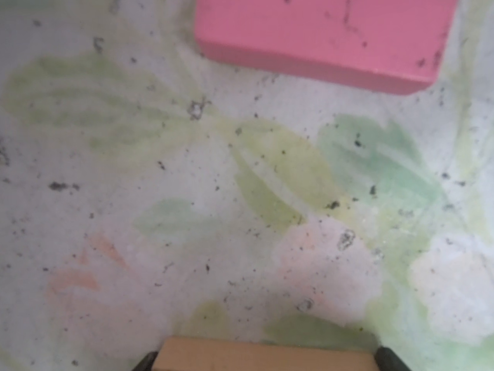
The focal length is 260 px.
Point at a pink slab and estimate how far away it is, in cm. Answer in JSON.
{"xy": [370, 40], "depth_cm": 6.2}
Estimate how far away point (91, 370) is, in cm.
9.9
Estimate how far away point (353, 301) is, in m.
0.093
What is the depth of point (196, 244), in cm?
8.8
